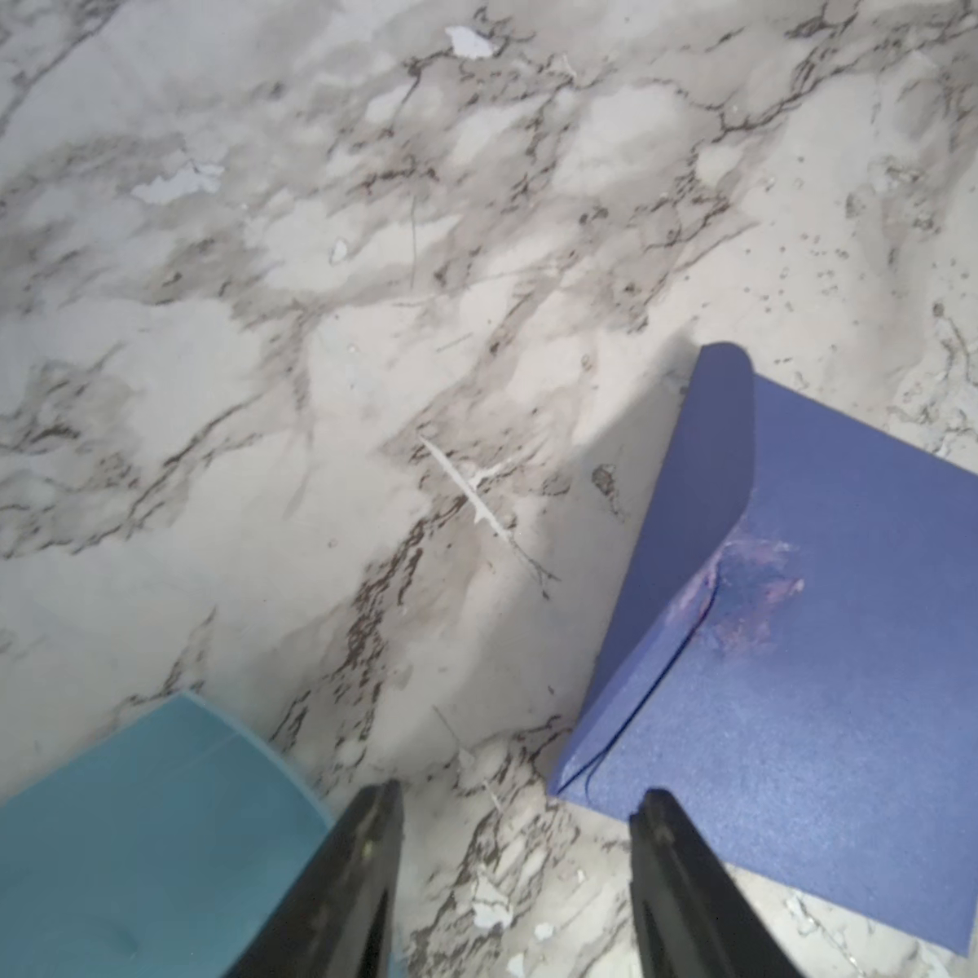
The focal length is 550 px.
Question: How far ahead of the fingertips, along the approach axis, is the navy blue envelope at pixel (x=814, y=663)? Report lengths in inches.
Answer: 1.7 inches

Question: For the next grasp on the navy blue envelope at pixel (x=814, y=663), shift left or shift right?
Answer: right

